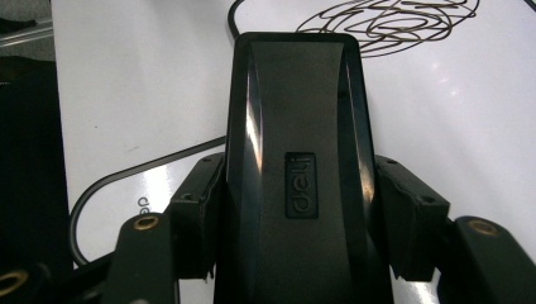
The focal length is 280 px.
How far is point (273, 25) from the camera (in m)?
0.150
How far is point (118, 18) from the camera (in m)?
0.157
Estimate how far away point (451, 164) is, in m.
0.120
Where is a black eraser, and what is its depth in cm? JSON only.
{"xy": [297, 165], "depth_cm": 7.8}
